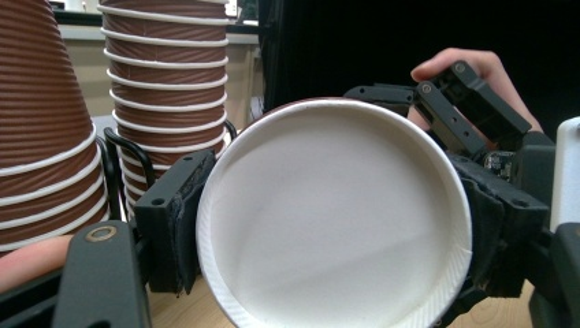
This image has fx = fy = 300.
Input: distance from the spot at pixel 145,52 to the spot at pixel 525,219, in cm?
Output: 20.9 centimetres.
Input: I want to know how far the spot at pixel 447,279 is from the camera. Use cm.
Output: 7.9 centimetres.
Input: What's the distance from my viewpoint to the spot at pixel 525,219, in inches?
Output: 2.7 inches.
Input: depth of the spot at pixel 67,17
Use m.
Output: 0.914 metres.
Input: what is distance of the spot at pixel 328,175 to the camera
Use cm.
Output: 8.6 centimetres.
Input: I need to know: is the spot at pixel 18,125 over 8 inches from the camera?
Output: No.
